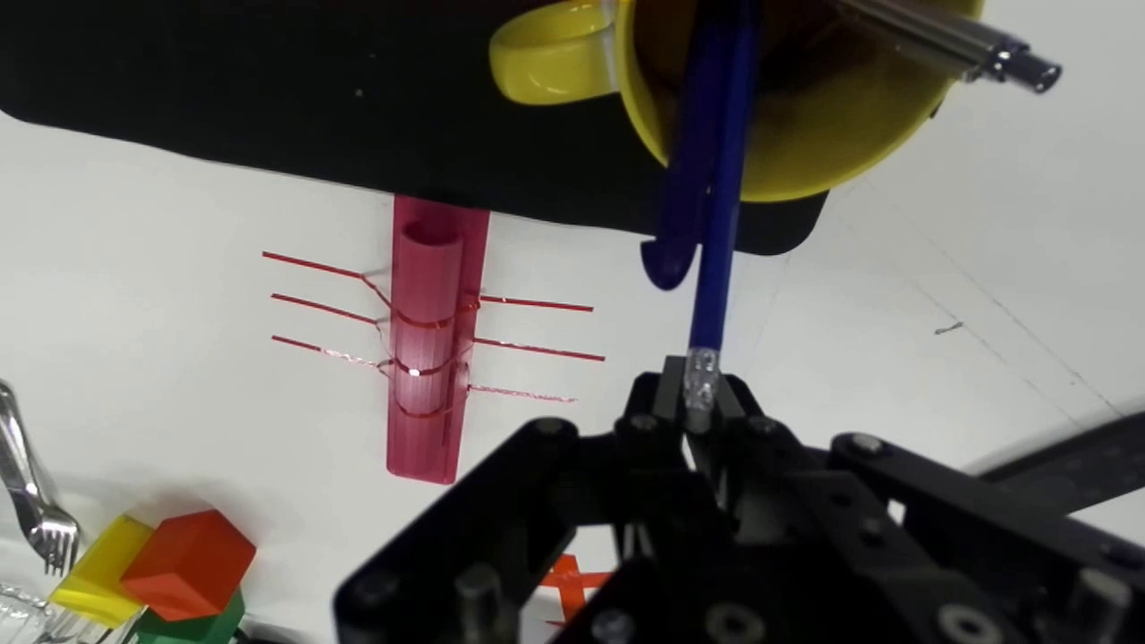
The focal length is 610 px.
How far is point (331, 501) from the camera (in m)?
0.413
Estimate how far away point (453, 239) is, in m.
0.272
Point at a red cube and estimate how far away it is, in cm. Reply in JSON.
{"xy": [191, 558], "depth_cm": 40.2}
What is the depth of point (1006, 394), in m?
0.315
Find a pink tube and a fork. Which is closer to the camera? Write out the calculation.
Pink tube: at (428, 349), depth ≈ 29.7 cm
Fork: at (50, 528), depth ≈ 44.8 cm
Depths: 29.7 < 44.8
Closer to the camera: pink tube
